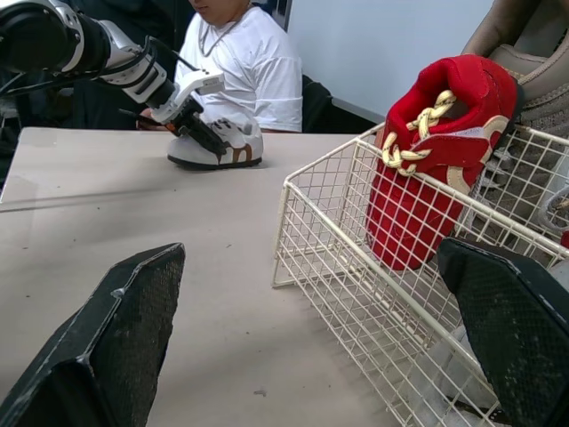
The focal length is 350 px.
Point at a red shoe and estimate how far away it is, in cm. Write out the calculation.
Location: (412, 215)
Endpoints: (373, 252), (485, 59)
Apparent size = sqrt((485 - 373)^2 + (252 - 59)^2) = 223 px
Actual size ≈ 15.6 cm
Depth = focal length * actual size / apparent size = 350 * 15.6 / 223 = 24.5 cm
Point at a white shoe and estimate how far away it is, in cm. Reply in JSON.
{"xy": [244, 141], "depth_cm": 55.0}
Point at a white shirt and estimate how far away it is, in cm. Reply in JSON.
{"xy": [258, 60], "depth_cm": 95.1}
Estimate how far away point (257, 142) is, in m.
0.56
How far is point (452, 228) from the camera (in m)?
0.24
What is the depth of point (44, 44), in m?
0.31
